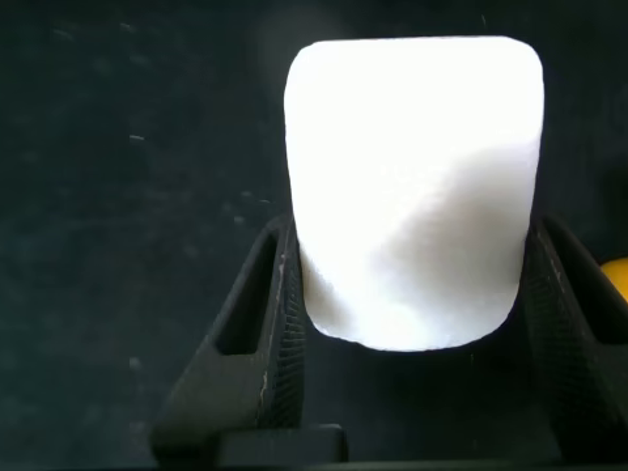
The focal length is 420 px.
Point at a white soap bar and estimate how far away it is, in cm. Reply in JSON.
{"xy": [414, 111], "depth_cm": 8.3}
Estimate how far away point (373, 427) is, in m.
0.218
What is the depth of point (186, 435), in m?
0.061
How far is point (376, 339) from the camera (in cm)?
10.9
